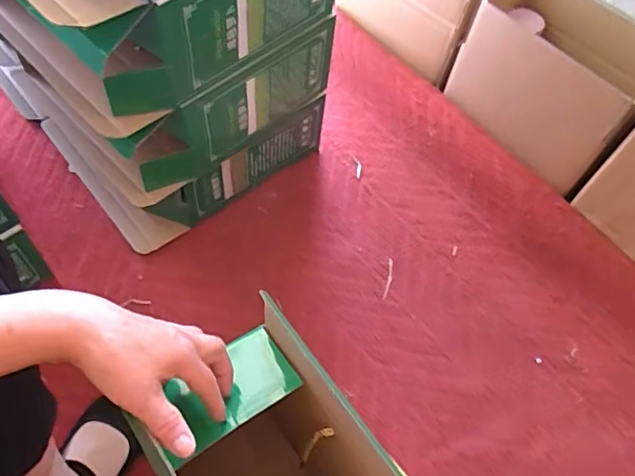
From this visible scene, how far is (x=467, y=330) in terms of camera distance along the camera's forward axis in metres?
0.824

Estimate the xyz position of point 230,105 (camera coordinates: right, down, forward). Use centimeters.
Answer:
(-11.2, -17.0, 69.4)

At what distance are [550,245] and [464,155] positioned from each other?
0.634ft

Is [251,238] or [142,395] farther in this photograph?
[251,238]

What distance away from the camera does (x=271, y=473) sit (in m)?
0.662

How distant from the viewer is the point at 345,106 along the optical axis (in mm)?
1040

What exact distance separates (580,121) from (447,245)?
10.07 inches

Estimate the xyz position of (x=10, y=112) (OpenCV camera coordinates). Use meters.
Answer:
(-0.562, -0.231, 0.961)

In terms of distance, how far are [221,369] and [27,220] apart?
1.983ft

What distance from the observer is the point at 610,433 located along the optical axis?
0.754 metres

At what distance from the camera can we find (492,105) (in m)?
0.934

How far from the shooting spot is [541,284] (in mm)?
855

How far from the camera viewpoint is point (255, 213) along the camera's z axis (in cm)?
88.8

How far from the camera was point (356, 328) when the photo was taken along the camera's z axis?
79.4cm

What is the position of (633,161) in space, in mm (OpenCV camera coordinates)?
(423, -104, 778)

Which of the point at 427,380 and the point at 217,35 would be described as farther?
the point at 427,380

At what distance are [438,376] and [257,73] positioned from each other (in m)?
0.478

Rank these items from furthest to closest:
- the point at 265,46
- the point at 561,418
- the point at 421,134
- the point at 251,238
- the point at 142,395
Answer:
the point at 421,134 > the point at 251,238 > the point at 561,418 > the point at 265,46 > the point at 142,395

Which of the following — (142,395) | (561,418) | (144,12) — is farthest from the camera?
(561,418)

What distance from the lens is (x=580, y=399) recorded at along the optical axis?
779mm

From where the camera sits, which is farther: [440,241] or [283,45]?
[440,241]

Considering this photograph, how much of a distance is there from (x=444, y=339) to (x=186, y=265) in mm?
403

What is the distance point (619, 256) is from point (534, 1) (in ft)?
1.383
